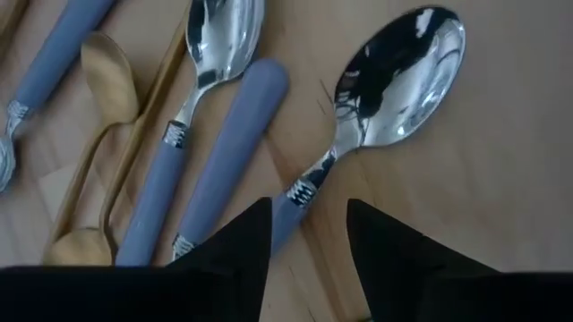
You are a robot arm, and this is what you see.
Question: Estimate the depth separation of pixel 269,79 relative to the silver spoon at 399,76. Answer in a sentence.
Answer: Subtracting the depth of the silver spoon at 399,76 from that of pixel 269,79 gives 2.0 centimetres.

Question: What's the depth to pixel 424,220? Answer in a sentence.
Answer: The estimated depth of pixel 424,220 from the camera is 11.6 centimetres.

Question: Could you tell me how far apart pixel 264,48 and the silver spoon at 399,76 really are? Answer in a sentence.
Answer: A string stretched from pixel 264,48 to the silver spoon at 399,76 would measure 5.8 centimetres.

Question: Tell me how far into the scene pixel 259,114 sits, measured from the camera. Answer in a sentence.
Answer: Pixel 259,114 sits 12.3 centimetres from the camera.

